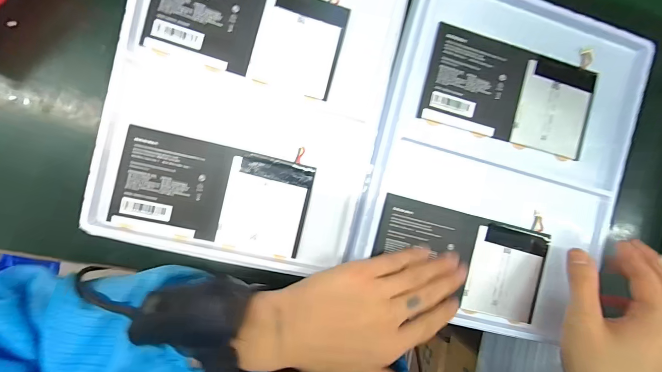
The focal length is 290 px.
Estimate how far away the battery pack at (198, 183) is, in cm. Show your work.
Edge pixels: (117, 172), (306, 215)
Actual size: about 18.2 cm
Apparent size = sqrt((306 - 117)^2 + (215 - 172)^2) = 194 px
Distance from the camera = focal length * actual size / apparent size = 290 * 18.2 / 194 = 27.2 cm
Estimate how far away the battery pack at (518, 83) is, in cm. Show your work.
Edge pixels: (428, 70), (588, 113)
Actual size: about 16.2 cm
Apparent size = sqrt((588 - 428)^2 + (113 - 70)^2) = 166 px
Distance from the camera = focal length * actual size / apparent size = 290 * 16.2 / 166 = 28.3 cm
